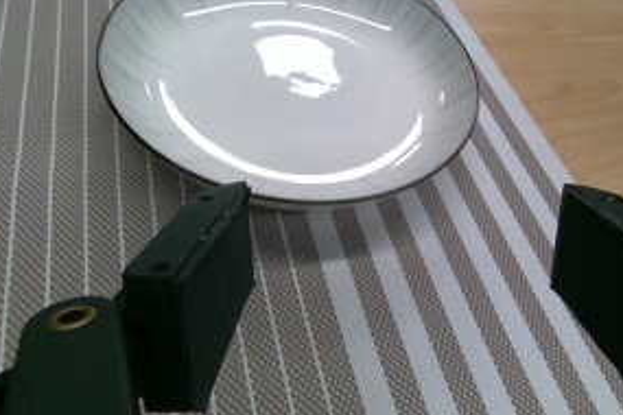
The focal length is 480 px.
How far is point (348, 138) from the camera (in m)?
0.24
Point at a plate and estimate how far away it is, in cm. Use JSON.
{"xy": [287, 75], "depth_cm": 26.1}
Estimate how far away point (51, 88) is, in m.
0.22
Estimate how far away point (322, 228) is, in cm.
21.0
